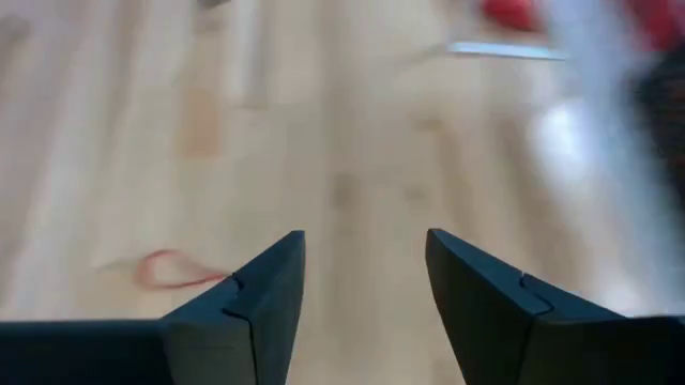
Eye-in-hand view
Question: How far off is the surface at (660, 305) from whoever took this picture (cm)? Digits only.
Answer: 31.1

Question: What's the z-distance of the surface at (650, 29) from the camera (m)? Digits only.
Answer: 0.455

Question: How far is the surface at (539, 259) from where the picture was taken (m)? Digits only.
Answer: 0.310

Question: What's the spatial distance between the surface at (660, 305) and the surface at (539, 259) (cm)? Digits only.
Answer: 11.8

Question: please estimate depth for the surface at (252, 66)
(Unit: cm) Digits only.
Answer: 34.0

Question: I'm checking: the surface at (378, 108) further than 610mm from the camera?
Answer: nope

